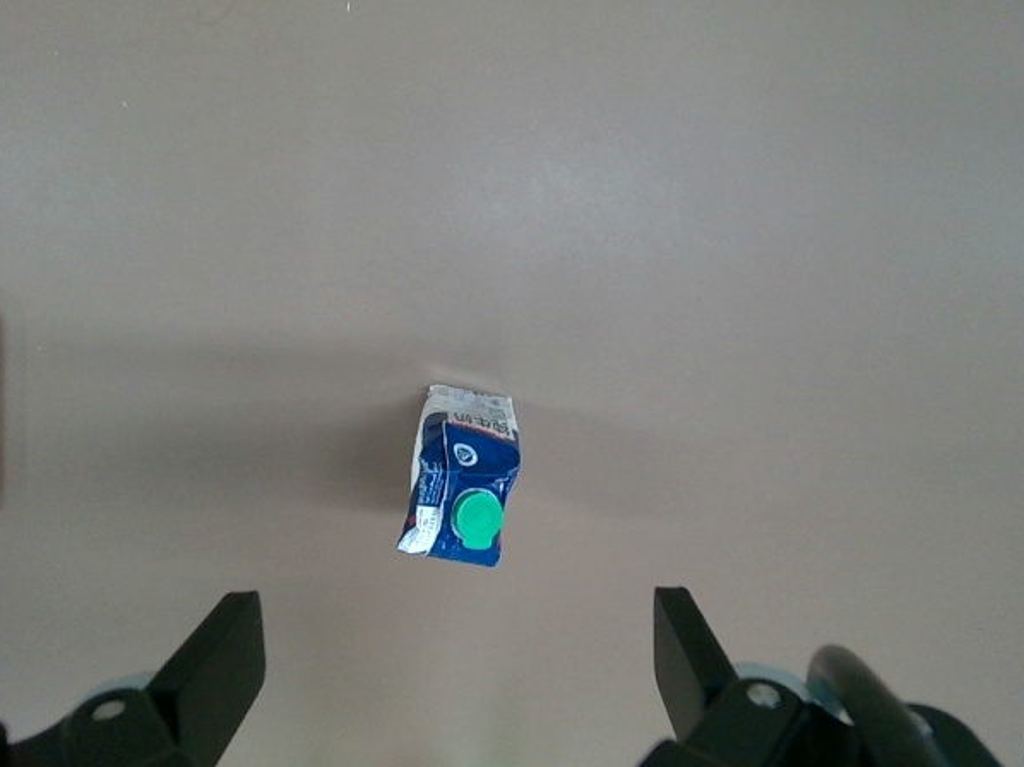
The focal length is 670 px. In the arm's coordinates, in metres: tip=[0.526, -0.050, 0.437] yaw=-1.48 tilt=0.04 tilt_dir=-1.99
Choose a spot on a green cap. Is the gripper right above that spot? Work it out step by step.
Green cap: pixel (476, 511)
Where the gripper would land: (466, 358)
Offset right in the picture ≈ 0.006 m
Offset up in the picture ≈ -0.070 m
Picture right, in the arm's axes = (cos(yaw), sin(yaw)) = (cos(-1.48), sin(-1.48)) = (0.091, -0.996)
Picture up, in the arm's axes = (-sin(yaw), cos(yaw)) = (0.996, 0.091)
Move = offset right × picture right + offset up × picture up = 0.006 × (0.091, -0.996) + (-0.070) × (0.996, 0.091) = (-0.069, -0.012) m
Goal = tip + move = (0.526, -0.050) + (-0.069, -0.012) = (0.457, -0.062) m
Distance to move = √((-0.069)² + (-0.012)²) = 0.070 m
Lined up (within 0.02 m)? 0.070 ≥ 0.02, so no
